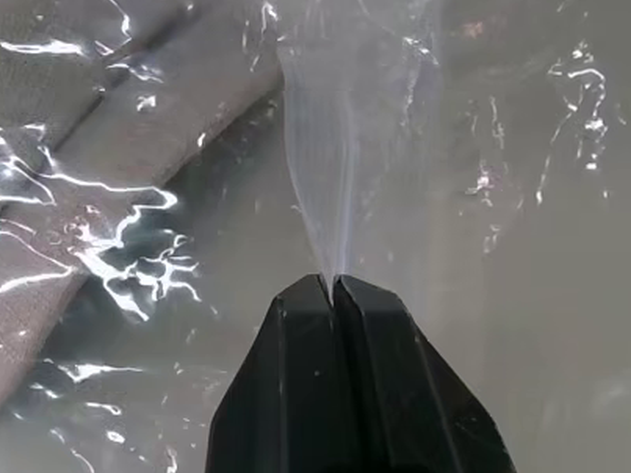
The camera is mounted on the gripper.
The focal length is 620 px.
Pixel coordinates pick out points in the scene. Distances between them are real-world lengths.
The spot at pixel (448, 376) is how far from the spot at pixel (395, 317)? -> 1.0 centimetres.
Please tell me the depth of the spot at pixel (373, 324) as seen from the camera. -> 7.7 centimetres.
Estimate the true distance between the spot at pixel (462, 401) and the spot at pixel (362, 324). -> 1.5 centimetres.
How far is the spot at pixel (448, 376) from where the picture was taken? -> 7.3 centimetres.
